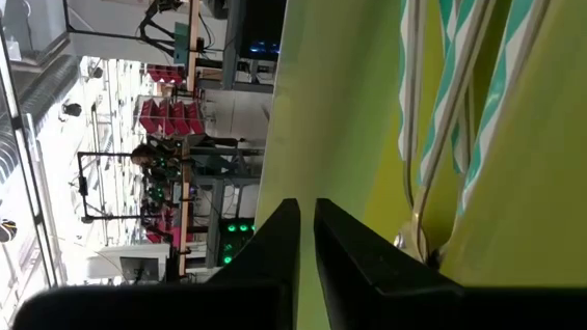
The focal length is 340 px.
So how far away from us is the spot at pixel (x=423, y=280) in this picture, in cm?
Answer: approximately 5.9 cm
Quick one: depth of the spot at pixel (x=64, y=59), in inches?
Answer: approximately 159.0 in
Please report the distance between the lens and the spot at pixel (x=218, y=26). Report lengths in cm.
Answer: approximately 324.3 cm
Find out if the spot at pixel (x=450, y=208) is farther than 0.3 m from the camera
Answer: no
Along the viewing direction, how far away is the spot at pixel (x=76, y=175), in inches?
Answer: approximately 160.0 in
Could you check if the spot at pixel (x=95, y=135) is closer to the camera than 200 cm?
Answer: no
